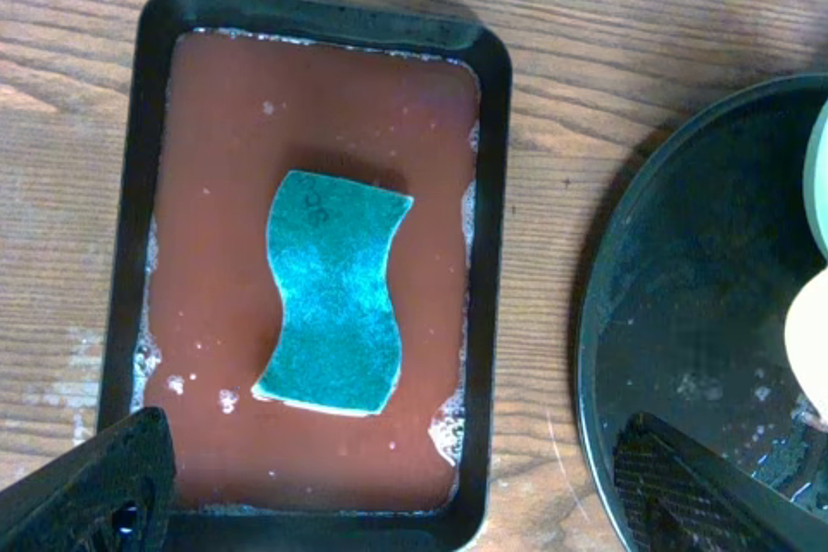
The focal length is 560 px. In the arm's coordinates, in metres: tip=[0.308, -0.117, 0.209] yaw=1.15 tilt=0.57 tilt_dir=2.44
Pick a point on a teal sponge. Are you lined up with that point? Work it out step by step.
Teal sponge: at (337, 292)
Spot straight below the gripper: (325, 342)
Gap right in the image: about 0.005 m
Gap up in the image: about 0.025 m
Image right, in the arm's axes = (cos(yaw), sin(yaw)) = (cos(1.15), sin(1.15)) = (0.408, 0.913)
Image up, in the arm's axes = (-sin(yaw), cos(yaw)) = (-0.913, 0.408)
Move = gap right * image right + gap up * image up = 0.005 * (0.408, 0.913) + 0.025 * (-0.913, 0.408) = (-0.021, 0.015) m
Target = tip + move = (0.308, -0.117) + (-0.021, 0.015) = (0.287, -0.102) m
Length of the move = sqrt((-0.021)^2 + 0.015^2) = 0.026 m
Lined up (within 0.02 m)? 0.026 >= 0.02, so no
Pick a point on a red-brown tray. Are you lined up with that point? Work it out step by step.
Red-brown tray: at (200, 156)
Spot straight below the gripper: (325, 342)
Gap right in the image: about -0.068 m
Gap up in the image: about 0.096 m
Image right, in the arm's axes = (cos(yaw), sin(yaw)) = (cos(1.15), sin(1.15)) = (0.408, 0.913)
Image up, in the arm's axes = (-sin(yaw), cos(yaw)) = (-0.913, 0.408)
Move = gap right * image right + gap up * image up = -0.068 * (0.408, 0.913) + 0.096 * (-0.913, 0.408) = (-0.115, -0.023) m
Target = tip + move = (0.308, -0.117) + (-0.115, -0.023) = (0.193, -0.140) m
Length of the move = sqrt((-0.115)^2 + (-0.023)^2) = 0.117 m
Lined up (within 0.02 m)? 0.117 >= 0.02, so no
